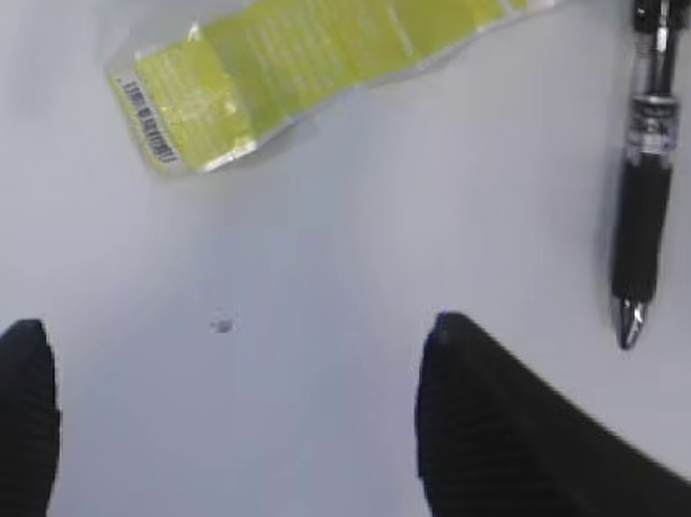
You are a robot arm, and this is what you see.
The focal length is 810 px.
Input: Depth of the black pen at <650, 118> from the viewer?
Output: approximately 219 millimetres
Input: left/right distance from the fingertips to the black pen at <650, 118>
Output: right 114 millimetres
